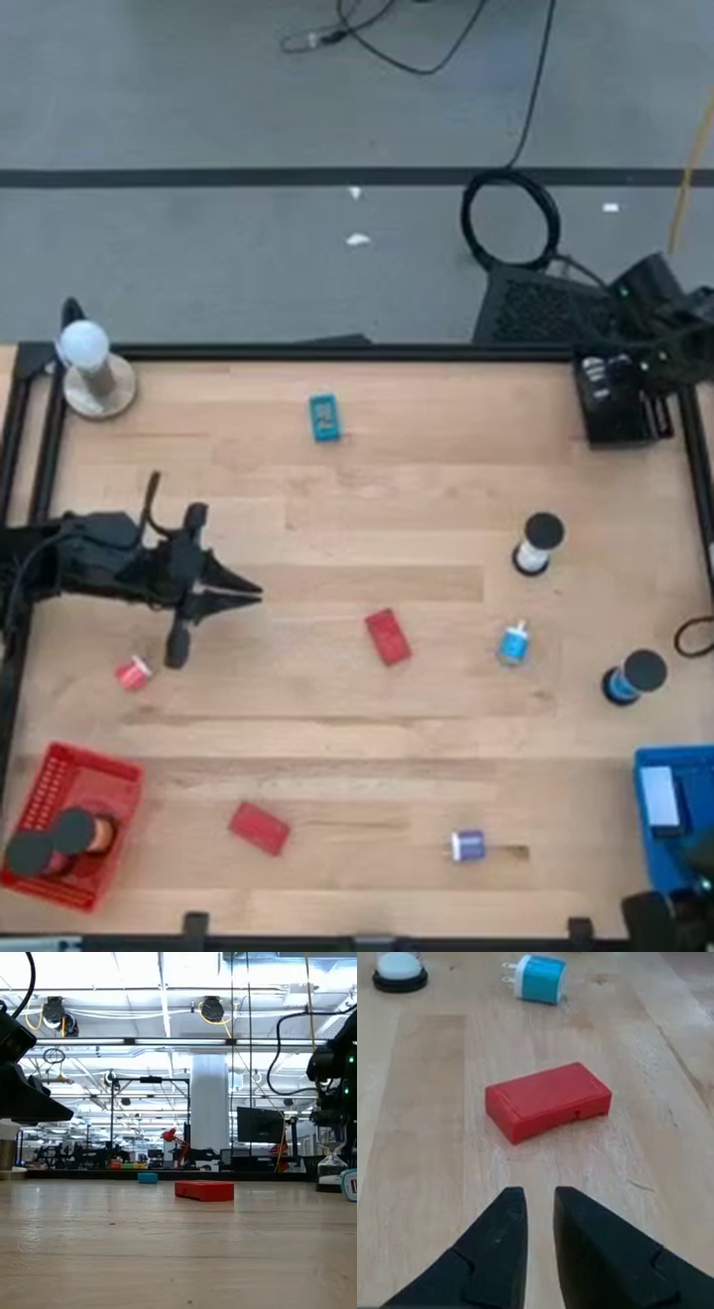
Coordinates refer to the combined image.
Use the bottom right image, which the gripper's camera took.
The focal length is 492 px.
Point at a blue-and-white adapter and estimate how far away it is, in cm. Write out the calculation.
Location: (536, 979)
Opposite edges: (529, 999), (537, 956)
Apparent size = sqrt((537 - 529)**2 + (999 - 956)**2) = 44 px
True size ~ 3.3 cm
Distance = focal length * true size / apparent size = 492 * 3.3 / 44 = 36.9 cm
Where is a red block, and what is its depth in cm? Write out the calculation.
Location: (548, 1102)
Opposite edges: (492, 1118), (601, 1082)
Apparent size = sqrt((601 - 492)**2 + (1118 - 1082)**2) = 115 px
True size ~ 6.4 cm
Distance = focal length * true size / apparent size = 492 * 6.4 / 115 = 27.4 cm
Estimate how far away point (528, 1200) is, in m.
0.224
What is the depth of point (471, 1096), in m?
0.287
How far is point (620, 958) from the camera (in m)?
0.460
